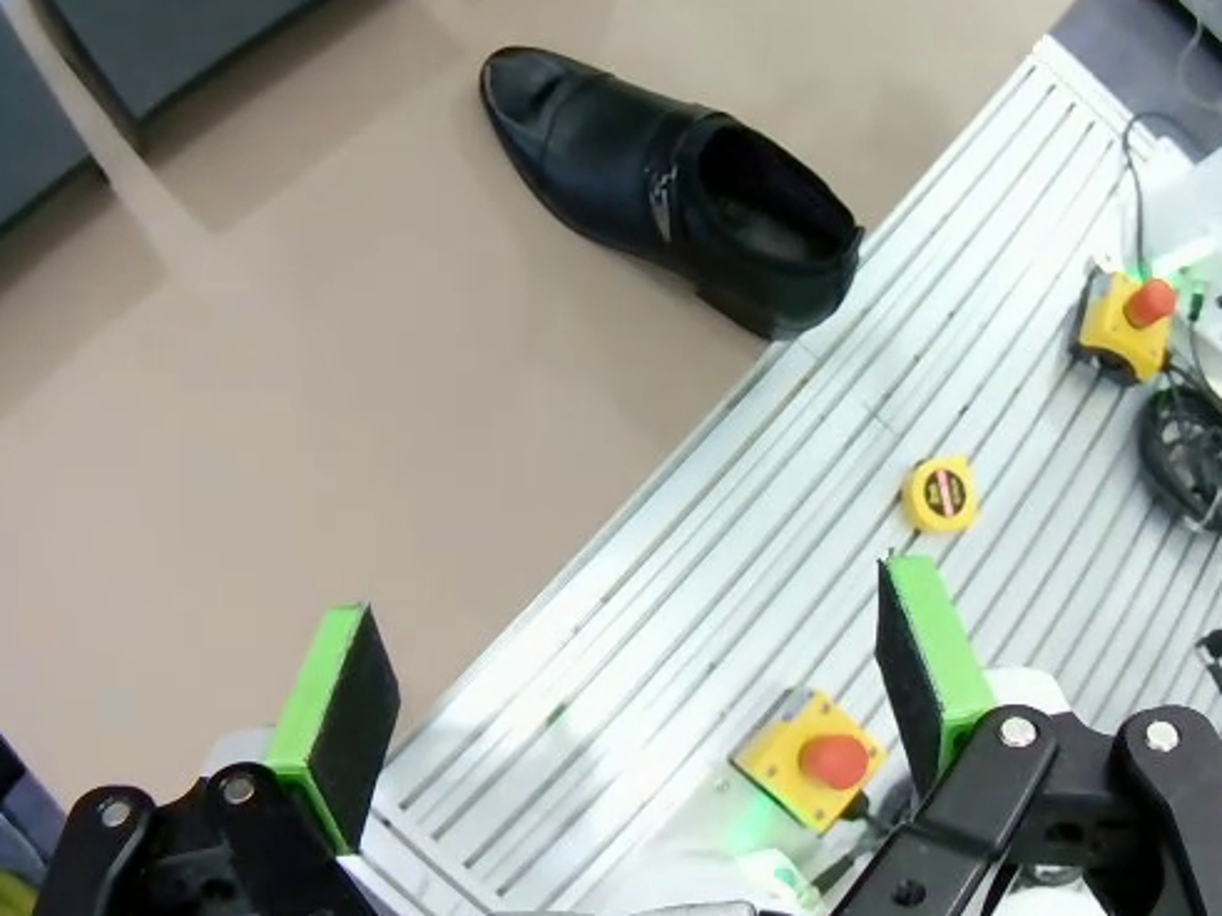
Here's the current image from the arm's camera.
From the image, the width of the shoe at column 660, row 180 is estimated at 100mm.
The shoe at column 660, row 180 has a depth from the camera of 507mm.
